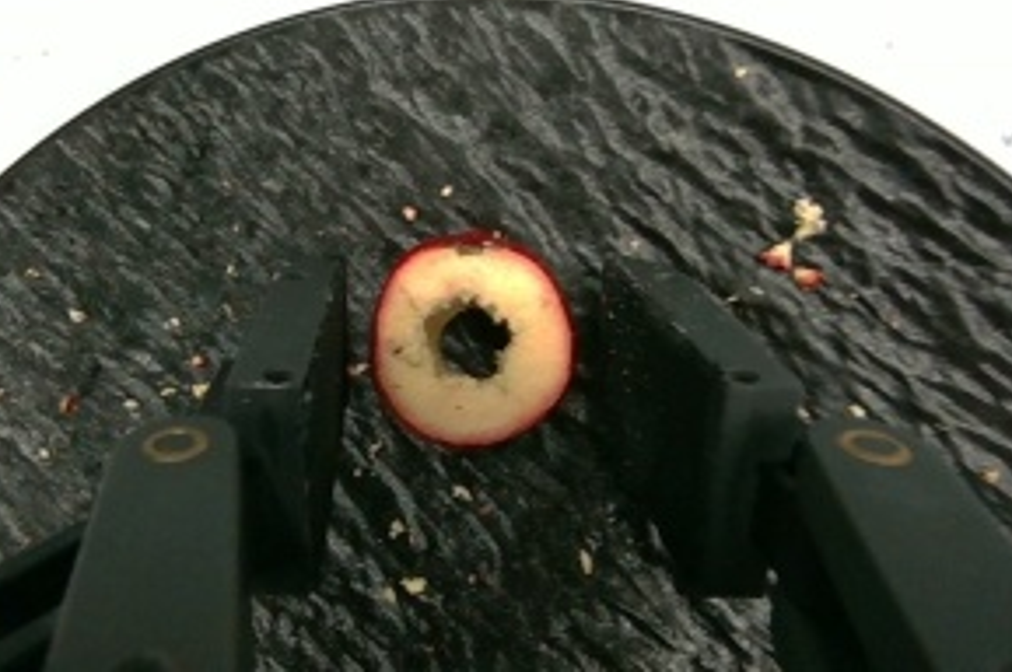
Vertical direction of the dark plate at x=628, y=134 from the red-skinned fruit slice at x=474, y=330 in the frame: up
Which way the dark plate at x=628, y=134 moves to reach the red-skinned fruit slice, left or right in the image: left.
